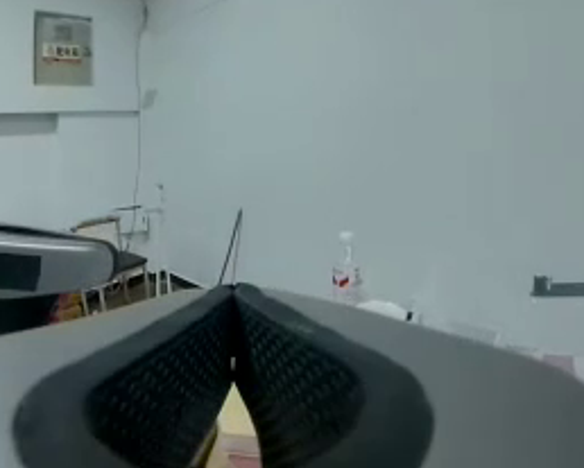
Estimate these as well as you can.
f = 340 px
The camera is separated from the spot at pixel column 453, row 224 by 146 centimeters.
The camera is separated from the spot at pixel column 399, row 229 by 160 centimeters.
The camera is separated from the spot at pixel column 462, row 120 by 130 centimeters.
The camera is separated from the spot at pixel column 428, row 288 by 160 centimeters.
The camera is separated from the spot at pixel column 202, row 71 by 203 centimeters.
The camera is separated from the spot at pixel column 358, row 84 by 149 centimeters.
